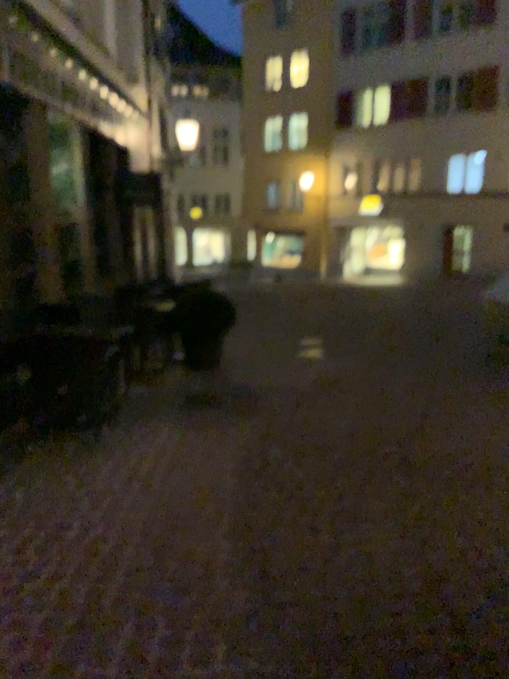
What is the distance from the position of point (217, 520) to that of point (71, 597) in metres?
0.82

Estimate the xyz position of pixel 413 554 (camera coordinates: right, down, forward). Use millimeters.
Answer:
(665, 923, 2383)

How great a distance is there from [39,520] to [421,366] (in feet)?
10.2

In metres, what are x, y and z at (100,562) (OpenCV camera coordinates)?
(-0.65, 0.98, 2.44)

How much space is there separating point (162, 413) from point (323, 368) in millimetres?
1444

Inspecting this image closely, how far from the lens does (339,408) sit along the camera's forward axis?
403cm

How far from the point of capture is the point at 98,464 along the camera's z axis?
3.66 m

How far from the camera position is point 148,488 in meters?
3.26

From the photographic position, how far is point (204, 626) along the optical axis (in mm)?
2023

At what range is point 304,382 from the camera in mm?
4602

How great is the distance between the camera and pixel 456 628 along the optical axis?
199 cm

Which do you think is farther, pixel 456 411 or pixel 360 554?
pixel 456 411

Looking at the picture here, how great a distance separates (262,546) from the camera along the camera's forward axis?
253 cm

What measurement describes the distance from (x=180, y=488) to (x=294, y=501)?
69cm

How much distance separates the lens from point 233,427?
396cm

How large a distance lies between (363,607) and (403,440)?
1.43m

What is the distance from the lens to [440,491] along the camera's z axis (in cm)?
274

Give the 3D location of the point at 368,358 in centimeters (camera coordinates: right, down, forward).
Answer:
(100, 23, 499)

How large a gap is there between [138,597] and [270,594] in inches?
20.0
